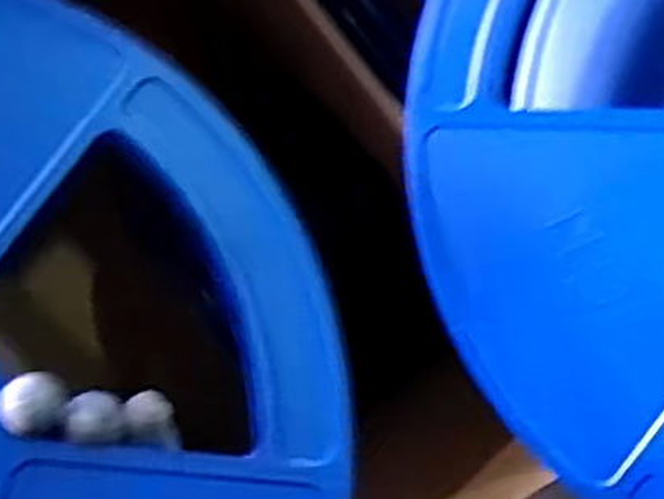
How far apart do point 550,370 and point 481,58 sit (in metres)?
0.12

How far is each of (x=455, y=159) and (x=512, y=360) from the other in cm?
8.1

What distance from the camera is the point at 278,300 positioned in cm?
34.1

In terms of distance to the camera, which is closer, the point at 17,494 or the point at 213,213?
the point at 17,494

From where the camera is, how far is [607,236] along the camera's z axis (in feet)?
1.21

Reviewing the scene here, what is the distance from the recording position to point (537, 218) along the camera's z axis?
378 millimetres

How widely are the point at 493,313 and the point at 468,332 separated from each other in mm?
13

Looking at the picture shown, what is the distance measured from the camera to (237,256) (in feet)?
1.12

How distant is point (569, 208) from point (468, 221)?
3.8 centimetres

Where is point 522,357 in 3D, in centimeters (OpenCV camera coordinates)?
(7.2, 4.1, 38.2)

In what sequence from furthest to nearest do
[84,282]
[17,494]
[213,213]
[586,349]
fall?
[84,282] → [586,349] → [213,213] → [17,494]

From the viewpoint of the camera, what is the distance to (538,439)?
1.250 ft

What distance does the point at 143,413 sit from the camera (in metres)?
0.33

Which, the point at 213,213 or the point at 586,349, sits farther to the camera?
the point at 586,349

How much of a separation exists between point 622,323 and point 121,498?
19.0 cm

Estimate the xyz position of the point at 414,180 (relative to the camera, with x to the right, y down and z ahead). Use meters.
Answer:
(0.033, -0.028, 0.396)

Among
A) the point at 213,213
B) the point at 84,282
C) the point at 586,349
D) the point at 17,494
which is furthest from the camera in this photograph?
the point at 84,282

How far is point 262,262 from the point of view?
342mm

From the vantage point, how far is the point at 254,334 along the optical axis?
338 millimetres

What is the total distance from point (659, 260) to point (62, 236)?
836 mm

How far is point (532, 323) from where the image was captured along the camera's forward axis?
15.02 inches

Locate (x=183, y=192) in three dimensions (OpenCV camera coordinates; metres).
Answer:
(-0.052, -0.020, 0.339)

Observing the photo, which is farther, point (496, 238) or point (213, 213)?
point (496, 238)
